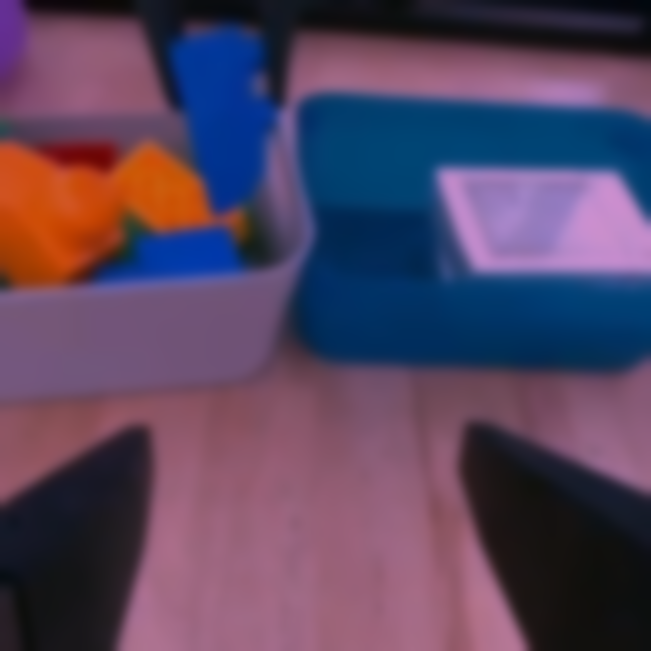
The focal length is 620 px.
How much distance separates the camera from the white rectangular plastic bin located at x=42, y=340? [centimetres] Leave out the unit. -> 22.9
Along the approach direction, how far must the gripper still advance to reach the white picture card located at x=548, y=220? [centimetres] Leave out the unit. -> 17.8
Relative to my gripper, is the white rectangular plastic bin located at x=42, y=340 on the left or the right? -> left
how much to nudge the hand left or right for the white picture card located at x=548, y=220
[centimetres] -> right by 12.4
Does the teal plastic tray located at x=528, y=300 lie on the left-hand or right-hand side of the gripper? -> right
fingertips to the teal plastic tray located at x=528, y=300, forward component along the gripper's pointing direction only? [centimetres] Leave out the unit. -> 13.9
